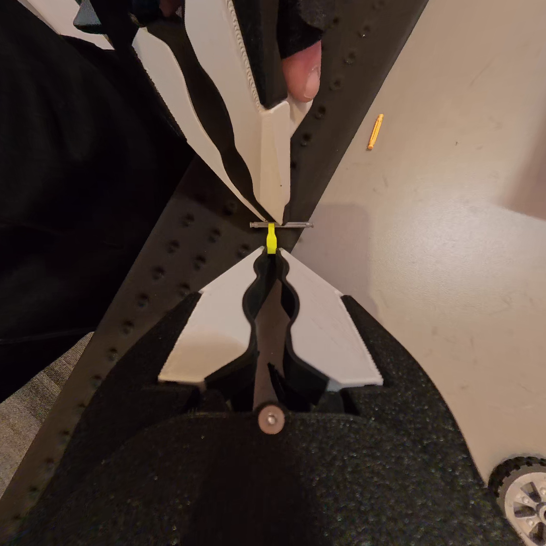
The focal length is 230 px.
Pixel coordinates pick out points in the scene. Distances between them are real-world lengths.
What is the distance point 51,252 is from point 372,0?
0.290 metres

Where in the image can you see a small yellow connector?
(271,237)

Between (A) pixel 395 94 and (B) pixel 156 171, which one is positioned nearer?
(A) pixel 395 94

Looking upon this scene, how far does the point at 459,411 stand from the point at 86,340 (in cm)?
148.0

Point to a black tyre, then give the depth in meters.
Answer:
(523,502), 0.116 meters

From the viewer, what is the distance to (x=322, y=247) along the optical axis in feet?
0.533

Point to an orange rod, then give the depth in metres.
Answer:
[375, 131], 0.162 metres

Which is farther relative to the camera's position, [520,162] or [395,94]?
[395,94]

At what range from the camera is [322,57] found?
6.33 inches

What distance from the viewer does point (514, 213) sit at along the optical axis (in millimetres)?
140

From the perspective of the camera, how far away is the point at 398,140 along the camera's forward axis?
0.531ft

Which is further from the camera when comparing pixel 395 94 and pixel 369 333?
pixel 395 94

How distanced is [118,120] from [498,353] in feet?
1.024

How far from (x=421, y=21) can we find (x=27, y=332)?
36.9 centimetres

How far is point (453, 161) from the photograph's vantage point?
0.152 meters

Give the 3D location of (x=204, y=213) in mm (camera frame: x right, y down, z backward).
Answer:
(-49, -42, -163)

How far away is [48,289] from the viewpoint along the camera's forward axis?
0.171 m

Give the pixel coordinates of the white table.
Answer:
[428, 236]

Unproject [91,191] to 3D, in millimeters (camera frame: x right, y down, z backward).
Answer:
(-139, -63, -176)

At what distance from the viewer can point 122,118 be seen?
190 millimetres

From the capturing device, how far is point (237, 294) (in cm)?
9.4
